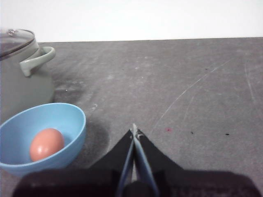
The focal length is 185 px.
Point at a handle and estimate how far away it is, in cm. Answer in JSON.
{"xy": [37, 60], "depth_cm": 28.9}
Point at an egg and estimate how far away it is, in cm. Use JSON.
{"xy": [47, 143], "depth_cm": 25.2}
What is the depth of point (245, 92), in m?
0.388
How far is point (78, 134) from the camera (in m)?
0.234
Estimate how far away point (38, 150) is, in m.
0.247
